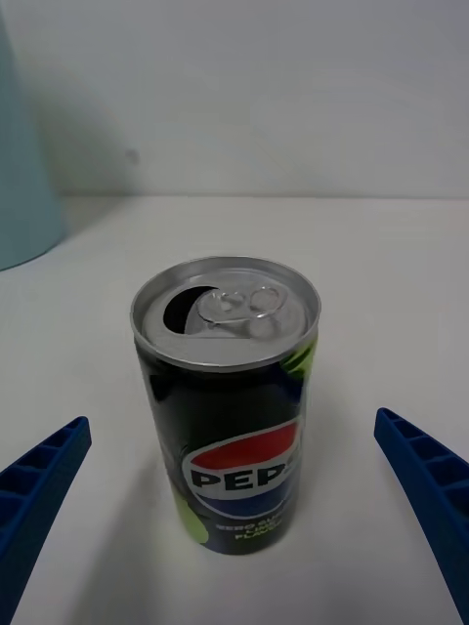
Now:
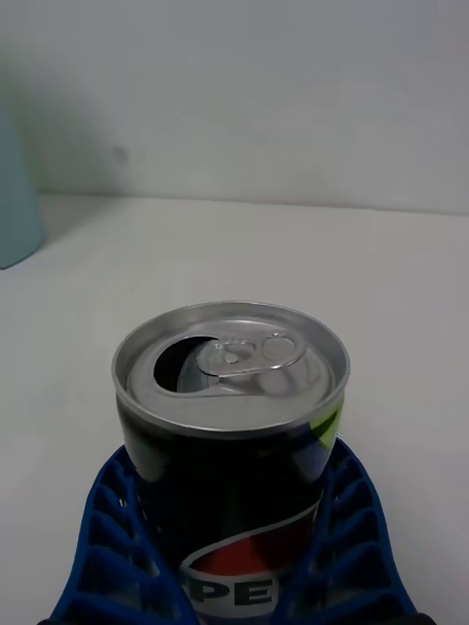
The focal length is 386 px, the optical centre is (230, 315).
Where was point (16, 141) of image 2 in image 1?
[38, 146]
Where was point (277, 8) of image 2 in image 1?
[270, 14]
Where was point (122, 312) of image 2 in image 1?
[134, 293]
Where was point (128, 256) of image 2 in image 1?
[140, 246]
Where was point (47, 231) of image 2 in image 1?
[66, 228]
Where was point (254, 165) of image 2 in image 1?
[256, 161]
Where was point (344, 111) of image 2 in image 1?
[338, 106]
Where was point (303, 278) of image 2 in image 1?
[300, 260]
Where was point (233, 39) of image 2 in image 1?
[231, 45]
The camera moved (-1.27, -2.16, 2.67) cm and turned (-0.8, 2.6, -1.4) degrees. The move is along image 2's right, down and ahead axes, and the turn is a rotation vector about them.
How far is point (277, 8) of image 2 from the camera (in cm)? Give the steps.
Same point in image 1: (270, 14)
Lens distortion: too large to triangulate
Estimated depth: about 34.2 cm
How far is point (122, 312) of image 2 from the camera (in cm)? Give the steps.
Same point in image 1: (134, 293)
Lens distortion: small
Without the rotation = (134, 293) rotated by (0.8, -2.6, 1.4) degrees = (116, 285)
Disparity in y = 285 - 312 = -27 px
Pixels from centre = 285 - 315 = -30 px
Depth = (focal length * move down - pixels from centre * move ahead) / disparity = (386 * (-2.16) - (-30) * 2.67) / (-27) = (-833.76 - (-80.1)) / (-27) = -753.66 / (-27) = 27.9 cm
